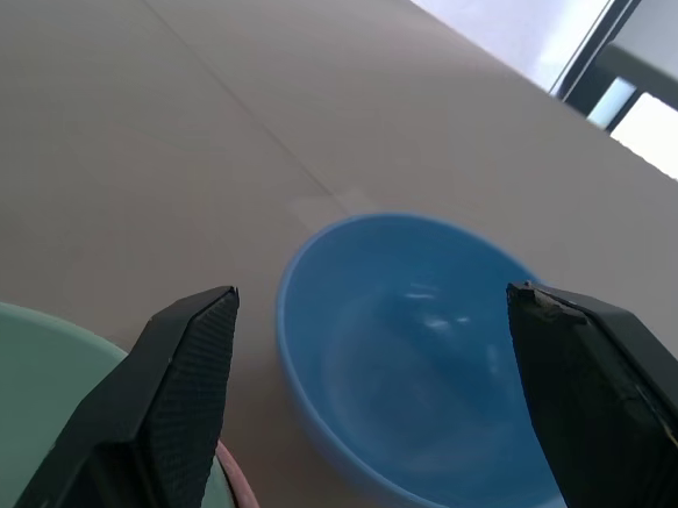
* **point column 205, row 343 depth estimate (inches):** 3.2
* **point column 184, row 405 depth estimate (inches):** 2.7
* **point column 161, row 328 depth estimate (inches):** 2.9
* **point column 402, row 329 depth estimate (inches):** 9.2
* **point column 550, row 444 depth estimate (inches):** 3.2
* **point column 183, row 306 depth estimate (inches):** 3.4
